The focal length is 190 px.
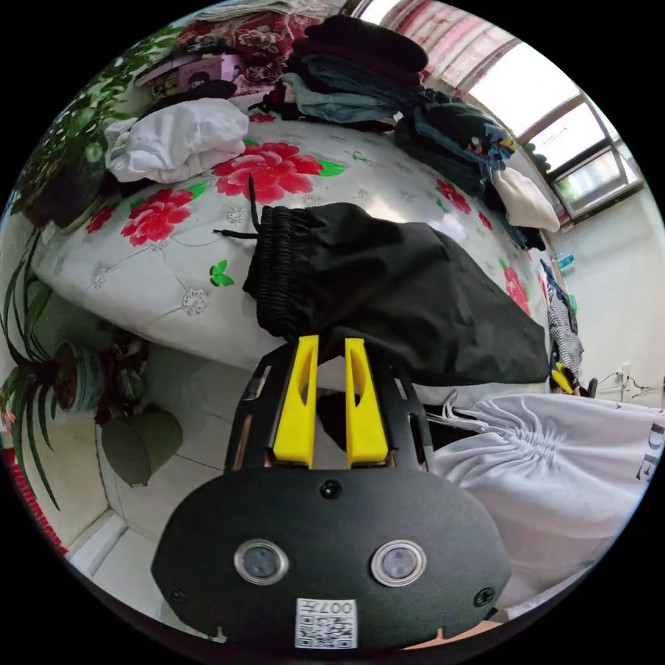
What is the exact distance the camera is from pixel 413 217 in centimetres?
33.3

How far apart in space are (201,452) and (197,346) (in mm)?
968

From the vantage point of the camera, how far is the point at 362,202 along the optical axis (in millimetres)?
297

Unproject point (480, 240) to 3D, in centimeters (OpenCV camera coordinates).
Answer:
(41.4, -27.6, 42.1)

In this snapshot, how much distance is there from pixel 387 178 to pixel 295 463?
19.81 inches

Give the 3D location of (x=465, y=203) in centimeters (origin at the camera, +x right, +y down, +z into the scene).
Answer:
(41.4, -42.6, 44.9)

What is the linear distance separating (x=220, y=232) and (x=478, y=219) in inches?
27.48

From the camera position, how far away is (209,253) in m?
0.200

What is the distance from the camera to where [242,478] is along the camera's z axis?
0.150 ft

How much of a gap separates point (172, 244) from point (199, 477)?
1129 mm

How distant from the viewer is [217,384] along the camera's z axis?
2.833 feet

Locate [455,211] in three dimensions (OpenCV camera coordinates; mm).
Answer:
(330, -344, 408)

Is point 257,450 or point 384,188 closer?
point 257,450

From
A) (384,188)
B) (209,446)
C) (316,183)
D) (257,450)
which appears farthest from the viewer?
(209,446)

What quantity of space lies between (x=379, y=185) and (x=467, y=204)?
381 millimetres

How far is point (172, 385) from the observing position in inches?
30.64

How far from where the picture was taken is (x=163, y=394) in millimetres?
749

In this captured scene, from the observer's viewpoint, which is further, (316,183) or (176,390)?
(176,390)

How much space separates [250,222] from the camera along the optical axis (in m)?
0.227

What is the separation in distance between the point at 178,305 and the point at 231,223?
131 millimetres

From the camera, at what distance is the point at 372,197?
0.307 m

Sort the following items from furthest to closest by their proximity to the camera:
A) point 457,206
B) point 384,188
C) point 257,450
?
point 457,206
point 384,188
point 257,450

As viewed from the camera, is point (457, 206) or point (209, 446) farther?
point (209, 446)
